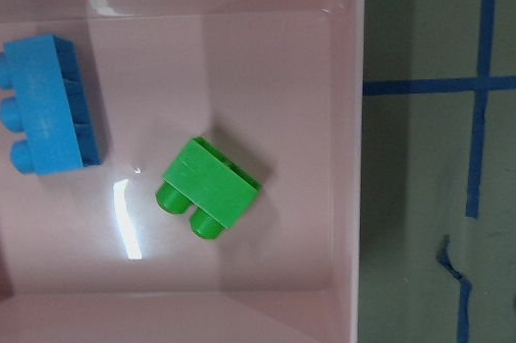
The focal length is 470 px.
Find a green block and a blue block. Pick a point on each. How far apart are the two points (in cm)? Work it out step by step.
Green block: at (209, 188), depth ≈ 34.7 cm
Blue block: at (47, 102), depth ≈ 33.7 cm
Offset in the image plane ≈ 12.9 cm
Depth offset = 34.7 - 33.7 = 1.0 cm
Total distance = sqrt(offset in the image plane^2 + depth offset^2) = sqrt(12.9^2 + 1.0^2) = 12.9 cm
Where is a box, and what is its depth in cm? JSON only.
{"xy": [354, 192], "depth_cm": 27.9}
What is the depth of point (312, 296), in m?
0.388
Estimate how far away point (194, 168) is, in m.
0.345
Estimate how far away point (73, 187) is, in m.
0.384
